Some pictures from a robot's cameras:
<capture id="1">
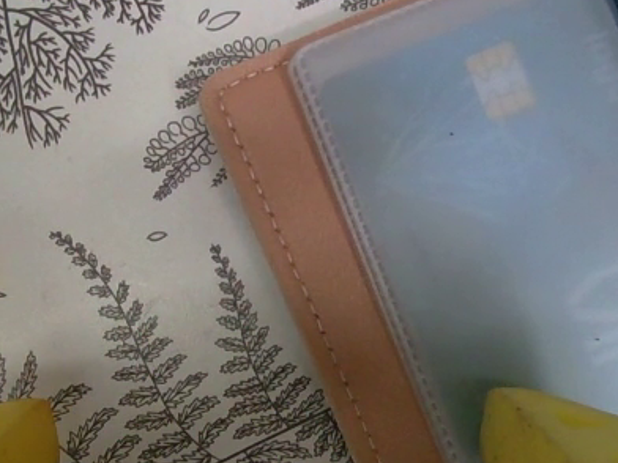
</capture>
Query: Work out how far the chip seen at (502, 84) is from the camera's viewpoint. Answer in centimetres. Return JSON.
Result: {"result_cm": 9.9}
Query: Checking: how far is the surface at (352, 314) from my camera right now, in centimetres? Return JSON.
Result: {"result_cm": 10.0}
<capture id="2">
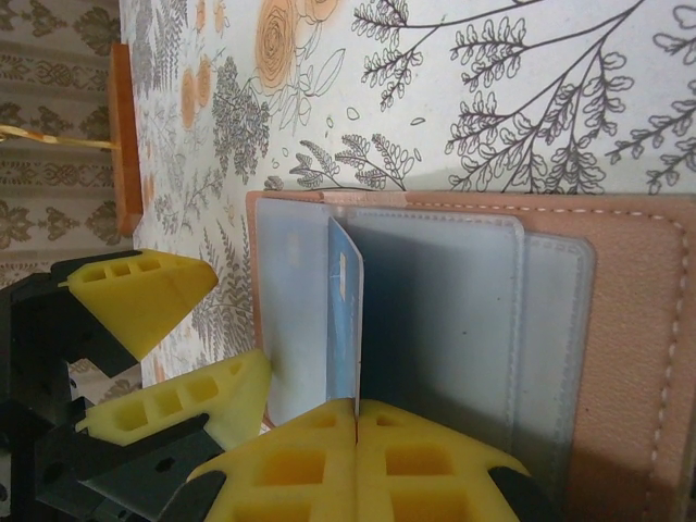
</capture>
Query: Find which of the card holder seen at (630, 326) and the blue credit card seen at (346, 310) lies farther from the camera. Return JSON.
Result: {"result": "blue credit card"}
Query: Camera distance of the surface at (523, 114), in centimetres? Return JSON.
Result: {"result_cm": 8.0}
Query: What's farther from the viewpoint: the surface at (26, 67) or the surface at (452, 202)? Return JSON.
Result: {"result": "surface at (26, 67)"}
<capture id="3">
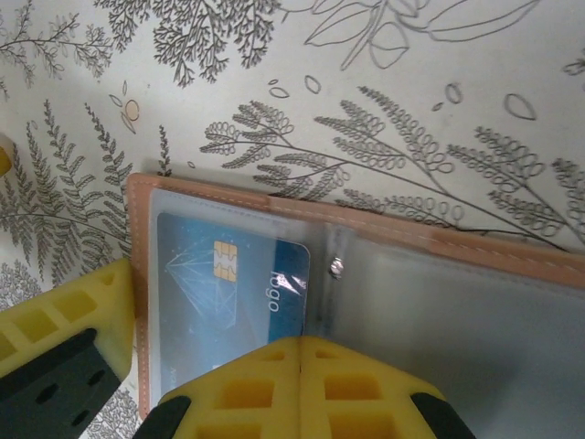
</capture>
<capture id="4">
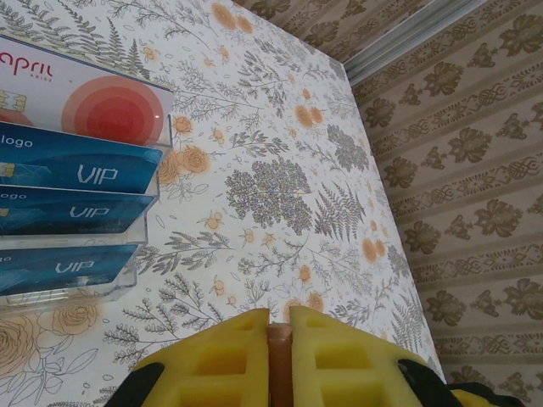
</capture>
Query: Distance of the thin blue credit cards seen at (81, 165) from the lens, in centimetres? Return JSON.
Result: {"result_cm": 17.7}
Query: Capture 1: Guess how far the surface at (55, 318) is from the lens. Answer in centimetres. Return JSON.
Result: {"result_cm": 10.5}
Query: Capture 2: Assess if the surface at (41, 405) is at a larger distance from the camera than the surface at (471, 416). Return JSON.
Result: {"result": true}
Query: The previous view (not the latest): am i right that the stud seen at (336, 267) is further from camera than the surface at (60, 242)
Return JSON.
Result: {"result": false}
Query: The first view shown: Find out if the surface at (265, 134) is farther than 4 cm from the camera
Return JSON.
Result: {"result": true}
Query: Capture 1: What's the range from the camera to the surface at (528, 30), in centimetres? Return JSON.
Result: {"result_cm": 10.0}
